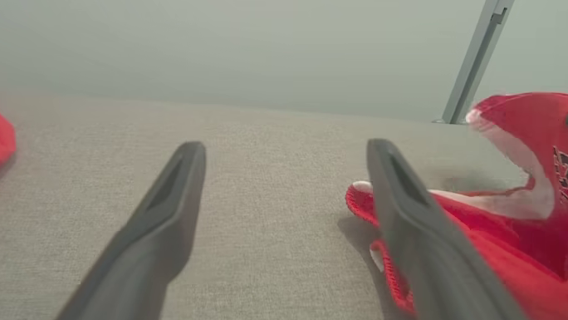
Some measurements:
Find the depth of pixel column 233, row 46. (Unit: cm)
The camera is separated from pixel column 233, row 46 by 73.5 cm.

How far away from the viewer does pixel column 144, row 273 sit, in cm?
Looking through the camera, pixel column 144, row 273 is about 7.3 cm away.

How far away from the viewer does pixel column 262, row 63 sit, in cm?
The z-distance from the camera to pixel column 262, row 63 is 76.2 cm.

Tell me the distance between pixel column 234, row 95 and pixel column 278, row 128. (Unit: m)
The distance from pixel column 234, row 95 to pixel column 278, row 128 is 0.360 m.

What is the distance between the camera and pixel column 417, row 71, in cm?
Relative to the camera, pixel column 417, row 71 sits at a depth of 82.9 cm.

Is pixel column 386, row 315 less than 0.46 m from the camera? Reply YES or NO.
YES

